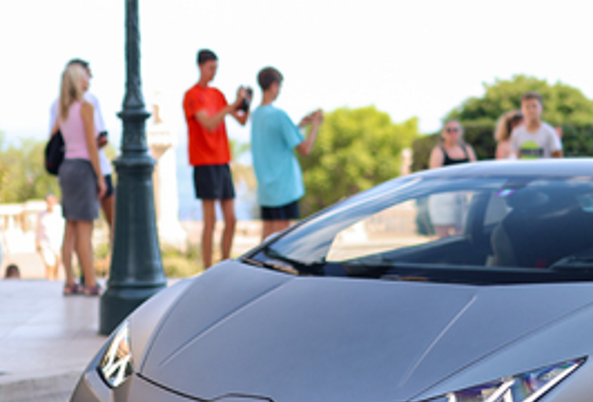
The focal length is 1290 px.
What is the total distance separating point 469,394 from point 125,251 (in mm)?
5569

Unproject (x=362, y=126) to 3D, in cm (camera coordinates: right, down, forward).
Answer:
(408, -461, 7969)

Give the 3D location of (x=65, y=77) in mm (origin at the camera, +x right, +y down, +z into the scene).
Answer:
(-1862, -998, 10659)

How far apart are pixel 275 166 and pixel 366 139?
226 feet

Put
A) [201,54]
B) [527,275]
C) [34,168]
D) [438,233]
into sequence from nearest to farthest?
[527,275] < [438,233] < [201,54] < [34,168]

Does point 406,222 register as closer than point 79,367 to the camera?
No

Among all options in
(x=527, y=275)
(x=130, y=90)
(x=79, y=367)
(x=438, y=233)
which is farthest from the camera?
(x=130, y=90)

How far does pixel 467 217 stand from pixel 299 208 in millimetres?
6382

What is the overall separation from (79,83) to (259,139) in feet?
5.13

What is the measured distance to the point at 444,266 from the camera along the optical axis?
4224mm

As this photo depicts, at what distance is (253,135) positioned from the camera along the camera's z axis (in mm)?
11258

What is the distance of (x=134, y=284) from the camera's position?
8524 millimetres

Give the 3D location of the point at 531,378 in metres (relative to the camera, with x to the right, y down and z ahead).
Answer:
(0.62, 0.47, 3.37)

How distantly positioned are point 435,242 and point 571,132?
117 ft

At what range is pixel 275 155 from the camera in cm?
1105

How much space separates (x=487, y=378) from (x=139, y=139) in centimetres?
585

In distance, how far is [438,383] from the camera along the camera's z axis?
338 centimetres

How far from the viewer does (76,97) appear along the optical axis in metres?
10.6

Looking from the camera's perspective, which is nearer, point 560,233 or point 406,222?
point 560,233

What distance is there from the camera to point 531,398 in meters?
3.31

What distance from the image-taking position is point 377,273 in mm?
4251

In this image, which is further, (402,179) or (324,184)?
(324,184)

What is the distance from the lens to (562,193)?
4553 millimetres
